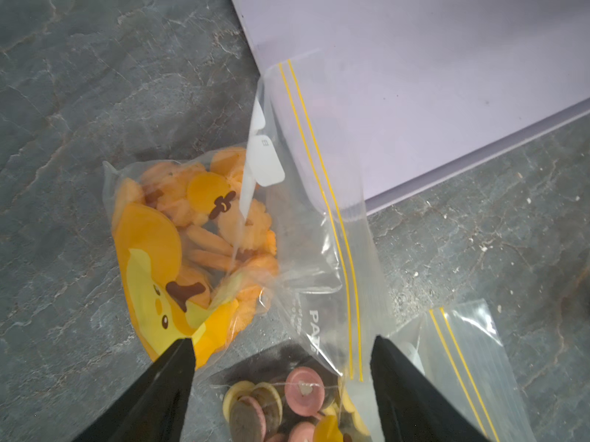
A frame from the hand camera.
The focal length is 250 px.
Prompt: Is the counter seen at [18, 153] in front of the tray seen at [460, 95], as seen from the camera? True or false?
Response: true

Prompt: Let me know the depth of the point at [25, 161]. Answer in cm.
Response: 18.2

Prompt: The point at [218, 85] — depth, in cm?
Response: 20.5

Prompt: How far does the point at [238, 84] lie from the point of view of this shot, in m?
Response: 0.208

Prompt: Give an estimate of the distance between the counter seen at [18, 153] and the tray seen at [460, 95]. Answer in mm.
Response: 380

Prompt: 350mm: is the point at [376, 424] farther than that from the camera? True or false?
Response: false

